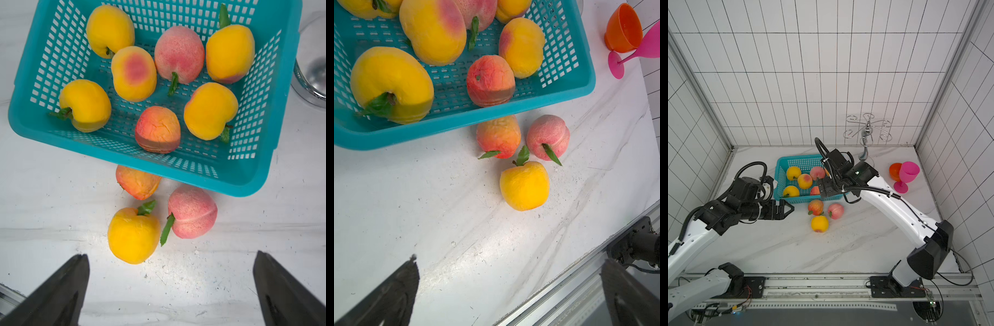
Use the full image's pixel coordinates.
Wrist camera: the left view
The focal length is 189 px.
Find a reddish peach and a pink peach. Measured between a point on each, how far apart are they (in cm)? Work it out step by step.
Reddish peach: at (138, 181), depth ~ 27.7 cm
Pink peach: at (191, 213), depth ~ 26.1 cm
Offset in the image plane ~ 8.5 cm
Depth offset = 27.7 - 26.1 = 1.6 cm
Distance = sqrt(offset in the image plane**2 + depth offset**2) = sqrt(8.5**2 + 1.6**2) = 8.6 cm
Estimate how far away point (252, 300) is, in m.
0.303
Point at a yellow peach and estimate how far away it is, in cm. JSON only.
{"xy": [134, 235], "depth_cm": 26.8}
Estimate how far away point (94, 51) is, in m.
0.331
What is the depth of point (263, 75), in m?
0.266
